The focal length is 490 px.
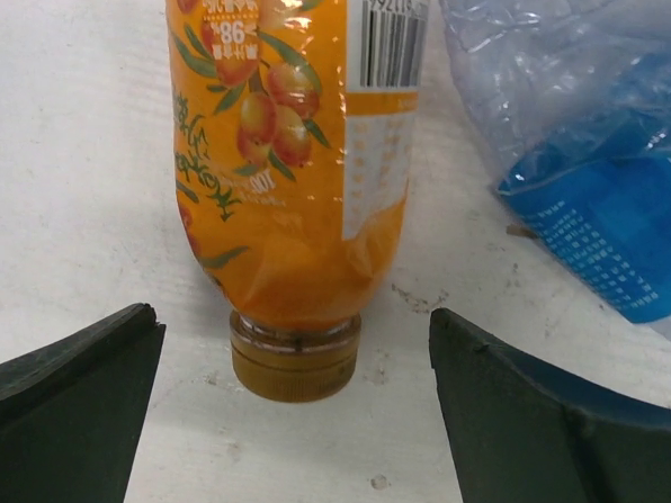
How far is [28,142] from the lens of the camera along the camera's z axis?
0.162 meters

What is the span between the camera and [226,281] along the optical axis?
13.0 centimetres

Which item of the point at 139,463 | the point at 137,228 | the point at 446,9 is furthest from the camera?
the point at 139,463

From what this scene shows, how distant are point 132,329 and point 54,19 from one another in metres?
0.107

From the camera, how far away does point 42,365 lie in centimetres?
9.1

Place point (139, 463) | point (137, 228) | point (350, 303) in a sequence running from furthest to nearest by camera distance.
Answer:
point (139, 463) → point (137, 228) → point (350, 303)

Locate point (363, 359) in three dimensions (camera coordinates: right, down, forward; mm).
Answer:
(10, 39, 178)

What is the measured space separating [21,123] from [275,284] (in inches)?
4.49

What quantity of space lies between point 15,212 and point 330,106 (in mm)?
136

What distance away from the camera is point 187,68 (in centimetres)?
10.6

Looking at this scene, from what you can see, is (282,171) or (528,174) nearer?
(282,171)

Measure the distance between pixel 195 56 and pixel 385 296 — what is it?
3.97 inches

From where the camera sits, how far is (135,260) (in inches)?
6.76

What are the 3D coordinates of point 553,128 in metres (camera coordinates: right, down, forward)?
(0.057, -0.032, 0.130)

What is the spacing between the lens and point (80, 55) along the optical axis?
0.508ft

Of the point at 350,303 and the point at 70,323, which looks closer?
the point at 350,303

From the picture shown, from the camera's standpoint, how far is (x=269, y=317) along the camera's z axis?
5.06 inches

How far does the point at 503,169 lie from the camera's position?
0.485 feet

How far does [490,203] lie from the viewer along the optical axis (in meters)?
0.162

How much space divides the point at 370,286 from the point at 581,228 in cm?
6.7

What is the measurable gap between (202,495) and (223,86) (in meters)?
0.168

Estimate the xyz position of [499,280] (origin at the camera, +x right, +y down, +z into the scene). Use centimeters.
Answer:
(5.5, 1.0, 16.8)

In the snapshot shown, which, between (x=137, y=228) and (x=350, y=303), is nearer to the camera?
(x=350, y=303)
